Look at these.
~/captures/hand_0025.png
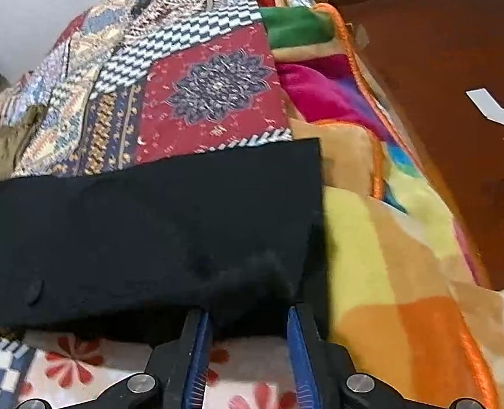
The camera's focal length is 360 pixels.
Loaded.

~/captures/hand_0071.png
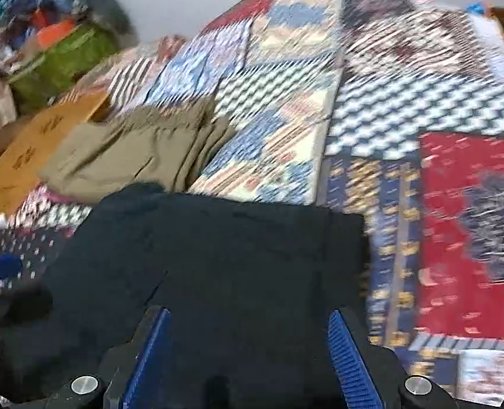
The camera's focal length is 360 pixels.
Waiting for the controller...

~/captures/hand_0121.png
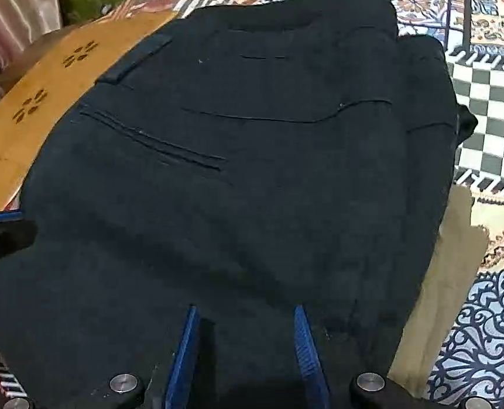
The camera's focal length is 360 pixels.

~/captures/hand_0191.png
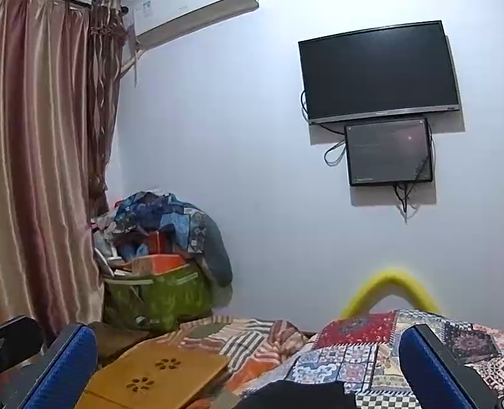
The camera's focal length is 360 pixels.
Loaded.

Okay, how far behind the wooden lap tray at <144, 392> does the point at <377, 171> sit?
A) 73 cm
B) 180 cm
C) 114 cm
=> A)
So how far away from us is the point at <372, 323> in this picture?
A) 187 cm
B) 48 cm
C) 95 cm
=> C)
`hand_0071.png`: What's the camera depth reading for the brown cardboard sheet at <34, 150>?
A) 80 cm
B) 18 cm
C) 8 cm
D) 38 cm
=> A)
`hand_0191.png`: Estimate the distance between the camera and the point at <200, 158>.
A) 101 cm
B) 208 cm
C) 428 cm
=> B)
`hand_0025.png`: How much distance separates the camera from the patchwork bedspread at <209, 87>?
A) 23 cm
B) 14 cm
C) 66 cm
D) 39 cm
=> D)
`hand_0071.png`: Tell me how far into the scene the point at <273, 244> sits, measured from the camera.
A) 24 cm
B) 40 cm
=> A)
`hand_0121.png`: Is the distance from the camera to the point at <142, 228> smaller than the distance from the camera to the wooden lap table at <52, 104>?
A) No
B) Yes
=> B)
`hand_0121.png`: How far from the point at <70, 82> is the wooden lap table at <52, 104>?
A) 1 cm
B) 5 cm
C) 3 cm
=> B)
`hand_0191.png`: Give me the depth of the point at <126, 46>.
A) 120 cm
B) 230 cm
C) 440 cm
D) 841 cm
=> B)
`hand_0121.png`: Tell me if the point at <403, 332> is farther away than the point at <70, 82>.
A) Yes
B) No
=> B)
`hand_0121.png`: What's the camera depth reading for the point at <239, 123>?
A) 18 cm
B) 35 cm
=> A)
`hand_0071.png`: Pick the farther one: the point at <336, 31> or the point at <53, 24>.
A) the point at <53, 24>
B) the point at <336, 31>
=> A)
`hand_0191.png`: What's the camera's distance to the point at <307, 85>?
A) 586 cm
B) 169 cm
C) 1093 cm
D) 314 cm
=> B)
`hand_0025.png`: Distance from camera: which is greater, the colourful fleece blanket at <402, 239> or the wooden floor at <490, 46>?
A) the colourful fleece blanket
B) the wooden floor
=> B)
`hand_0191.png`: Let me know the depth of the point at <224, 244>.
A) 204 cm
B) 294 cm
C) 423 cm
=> A)
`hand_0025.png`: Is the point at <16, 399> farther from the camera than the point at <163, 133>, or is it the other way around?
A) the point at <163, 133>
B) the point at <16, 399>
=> A)
